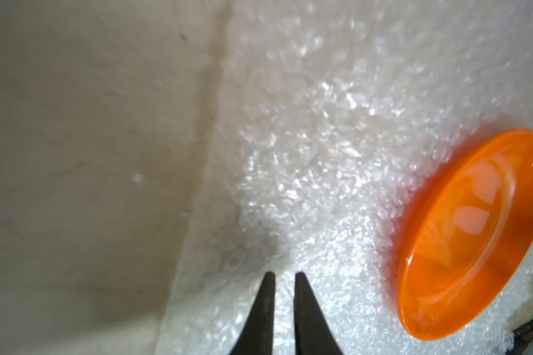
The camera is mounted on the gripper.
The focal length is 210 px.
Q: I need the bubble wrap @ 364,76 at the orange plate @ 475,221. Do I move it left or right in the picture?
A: right
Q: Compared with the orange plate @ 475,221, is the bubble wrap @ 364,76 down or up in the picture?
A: up
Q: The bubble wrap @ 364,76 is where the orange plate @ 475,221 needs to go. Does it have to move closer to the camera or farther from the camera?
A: closer
